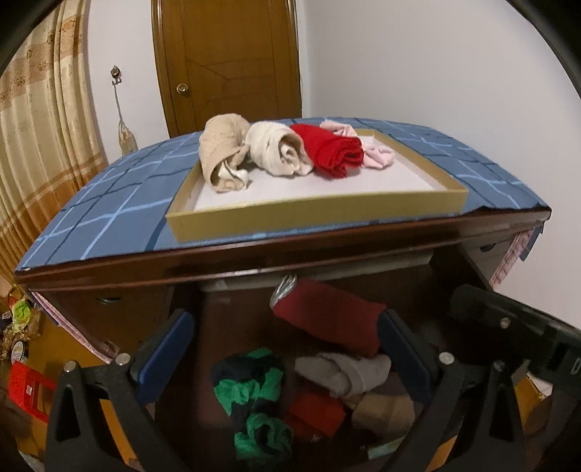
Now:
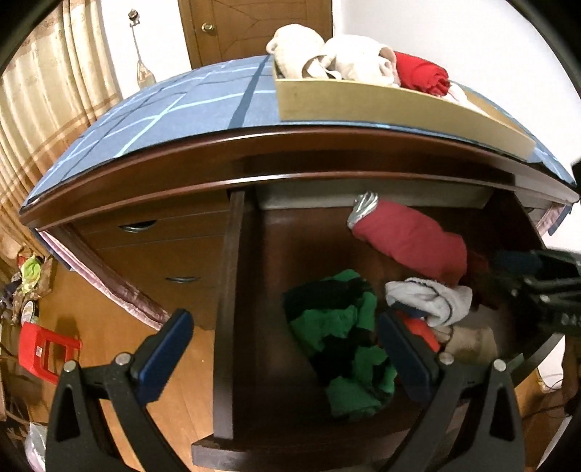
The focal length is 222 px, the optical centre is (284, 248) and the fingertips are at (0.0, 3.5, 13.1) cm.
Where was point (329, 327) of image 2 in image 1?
[233, 396]
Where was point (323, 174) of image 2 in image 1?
[229, 274]
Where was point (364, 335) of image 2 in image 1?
[260, 403]
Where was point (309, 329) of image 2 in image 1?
[222, 395]
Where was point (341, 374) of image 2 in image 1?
[242, 431]
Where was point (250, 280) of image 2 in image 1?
[185, 353]
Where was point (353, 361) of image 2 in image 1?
[246, 423]
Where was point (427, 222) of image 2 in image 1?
[346, 297]
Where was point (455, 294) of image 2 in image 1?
[365, 366]
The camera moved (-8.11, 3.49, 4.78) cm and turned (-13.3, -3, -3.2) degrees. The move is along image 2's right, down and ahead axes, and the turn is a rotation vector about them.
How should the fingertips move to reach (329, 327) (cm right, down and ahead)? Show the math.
Match in image 1: (233, 396)
Lens distortion: too large to triangulate
Depth by eye ≈ 16.5 cm
Right of the camera ≈ 3.6 cm
Down from the camera ≈ 6.3 cm
Offset = (right, down, depth) - fingertips = (3.6, 6.3, 16.5) - (0.0, 3.5, 13.1) = (3.6, 2.8, 3.4) cm
Would closing now pinch that exact spot? no
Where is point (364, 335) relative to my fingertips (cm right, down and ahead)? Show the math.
Match in image 1: (260, 403)
Lens distortion: too large to triangulate
Depth by eye ≈ 16.0 cm
Right of the camera ≈ 6.4 cm
Down from the camera ≈ 7.0 cm
Offset = (right, down, depth) - fingertips = (6.4, 7.0, 16.0) - (0.0, 3.5, 13.1) = (6.4, 3.5, 2.9) cm
Would closing now pinch that exact spot? no
